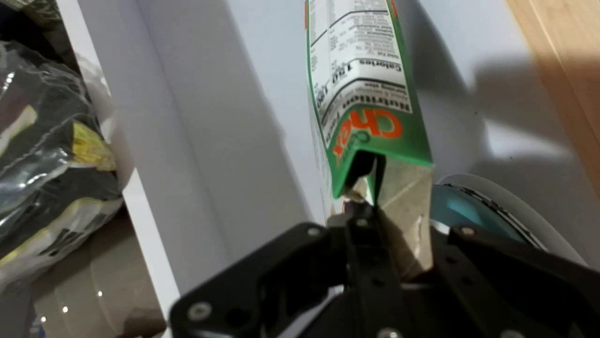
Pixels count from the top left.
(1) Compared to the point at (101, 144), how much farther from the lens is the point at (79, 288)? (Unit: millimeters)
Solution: Around 77 mm, I think.
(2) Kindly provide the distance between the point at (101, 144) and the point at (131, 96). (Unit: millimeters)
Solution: ~87 mm
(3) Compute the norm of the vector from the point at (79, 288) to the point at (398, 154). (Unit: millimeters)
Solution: ~339 mm
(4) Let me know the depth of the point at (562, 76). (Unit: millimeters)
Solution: Close to 239 mm.
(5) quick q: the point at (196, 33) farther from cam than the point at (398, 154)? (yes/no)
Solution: yes
